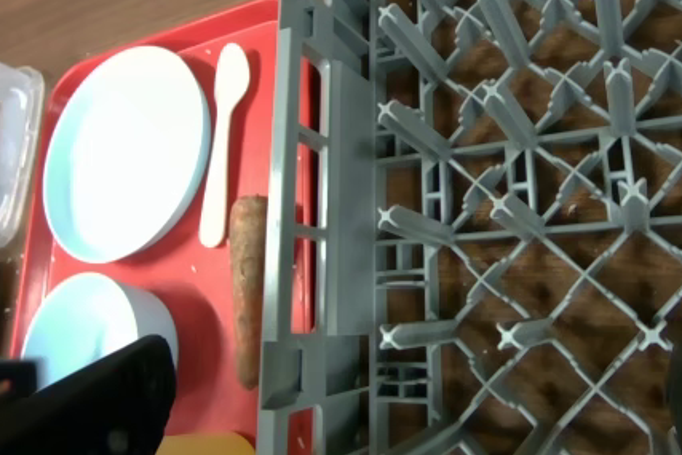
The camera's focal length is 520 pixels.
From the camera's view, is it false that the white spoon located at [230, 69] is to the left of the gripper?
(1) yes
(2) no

2

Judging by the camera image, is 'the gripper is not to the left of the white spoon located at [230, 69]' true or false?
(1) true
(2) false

1

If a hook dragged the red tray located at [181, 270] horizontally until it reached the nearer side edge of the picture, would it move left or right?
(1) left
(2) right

1

